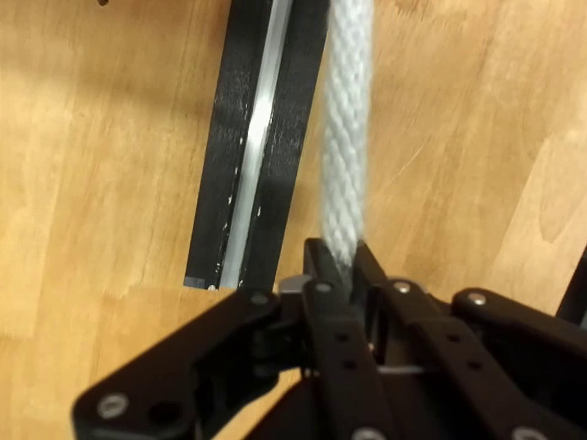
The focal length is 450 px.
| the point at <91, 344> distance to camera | 40.0 cm. |
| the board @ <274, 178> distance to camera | 32.4 cm. |
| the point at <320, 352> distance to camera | 9.3 cm. |
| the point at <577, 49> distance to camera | 37.8 cm. |
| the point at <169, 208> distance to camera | 37.9 cm. |
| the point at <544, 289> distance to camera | 42.0 cm. |
